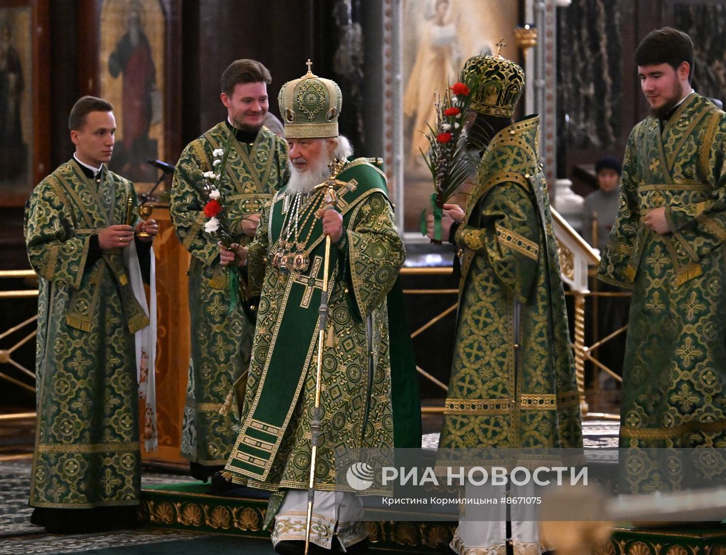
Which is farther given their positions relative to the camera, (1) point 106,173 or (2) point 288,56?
(2) point 288,56

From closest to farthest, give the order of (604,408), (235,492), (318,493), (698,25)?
(318,493) → (235,492) → (604,408) → (698,25)

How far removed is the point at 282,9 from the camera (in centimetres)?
2292

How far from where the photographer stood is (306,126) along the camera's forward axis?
11101mm

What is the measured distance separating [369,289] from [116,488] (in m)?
2.30

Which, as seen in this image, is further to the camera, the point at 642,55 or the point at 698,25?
the point at 698,25

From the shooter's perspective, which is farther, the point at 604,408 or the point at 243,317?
the point at 604,408

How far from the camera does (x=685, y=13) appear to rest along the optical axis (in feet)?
94.8

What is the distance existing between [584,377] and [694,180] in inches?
501

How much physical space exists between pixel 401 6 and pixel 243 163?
28.8 feet

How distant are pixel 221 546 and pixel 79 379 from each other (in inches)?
42.5

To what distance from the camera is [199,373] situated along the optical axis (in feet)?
44.4

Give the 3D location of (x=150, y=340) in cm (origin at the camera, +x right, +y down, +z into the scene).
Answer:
(-95, 28, 1329)

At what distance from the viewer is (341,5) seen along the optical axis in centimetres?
2186

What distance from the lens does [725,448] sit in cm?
1083

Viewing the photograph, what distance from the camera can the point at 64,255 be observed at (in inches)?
492

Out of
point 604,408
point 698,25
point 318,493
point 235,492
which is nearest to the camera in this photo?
point 318,493

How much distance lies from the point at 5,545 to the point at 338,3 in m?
10.4

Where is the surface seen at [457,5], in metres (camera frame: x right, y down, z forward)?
(0.72, -2.06, 22.65)

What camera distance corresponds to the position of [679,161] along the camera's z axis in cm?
1098

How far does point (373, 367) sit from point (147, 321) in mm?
1952

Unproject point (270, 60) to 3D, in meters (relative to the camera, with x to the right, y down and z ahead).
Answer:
(-0.71, -1.67, 22.92)

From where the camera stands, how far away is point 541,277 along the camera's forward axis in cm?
1080
